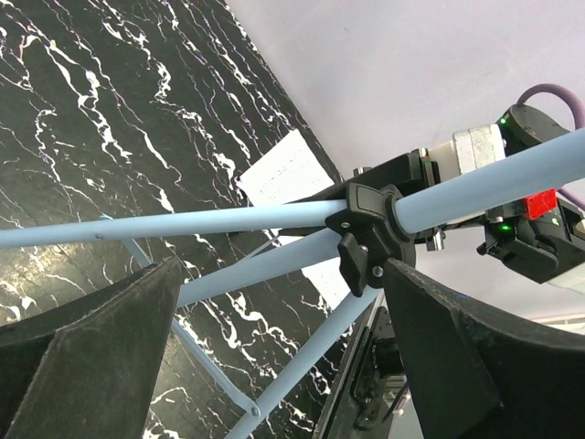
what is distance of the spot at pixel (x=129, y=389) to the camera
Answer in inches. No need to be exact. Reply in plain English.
Looking through the camera, the spot at pixel (x=129, y=389) is about 4in away.
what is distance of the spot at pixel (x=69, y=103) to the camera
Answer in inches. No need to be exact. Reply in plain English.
Looking through the camera, the spot at pixel (x=69, y=103) is about 15in away.
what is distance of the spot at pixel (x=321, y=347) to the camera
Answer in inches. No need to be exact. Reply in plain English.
Looking through the camera, the spot at pixel (x=321, y=347) is about 9in away.
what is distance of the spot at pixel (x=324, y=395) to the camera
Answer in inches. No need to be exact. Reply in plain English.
Looking through the camera, the spot at pixel (x=324, y=395) is about 20in away.
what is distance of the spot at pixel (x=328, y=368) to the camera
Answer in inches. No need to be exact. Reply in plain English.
Looking through the camera, the spot at pixel (x=328, y=368) is about 21in away.
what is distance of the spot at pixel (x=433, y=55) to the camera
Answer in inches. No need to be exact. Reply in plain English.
Looking through the camera, the spot at pixel (x=433, y=55) is about 23in away.
